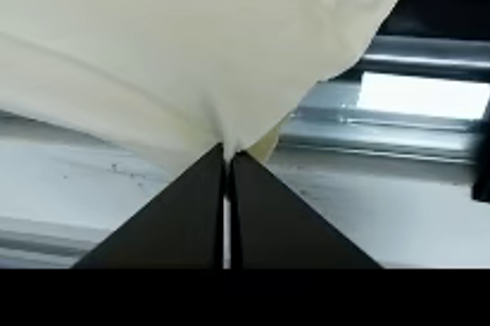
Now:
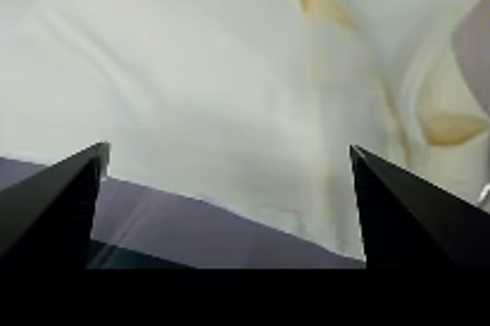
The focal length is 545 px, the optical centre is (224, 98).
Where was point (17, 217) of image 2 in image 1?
on the gripper
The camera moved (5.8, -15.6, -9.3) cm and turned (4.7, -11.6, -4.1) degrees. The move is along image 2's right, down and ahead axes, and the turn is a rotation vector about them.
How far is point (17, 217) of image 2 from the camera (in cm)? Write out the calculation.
In image 1: it moves with the camera, so can't triangulate
Estimated depth: about 8.1 cm
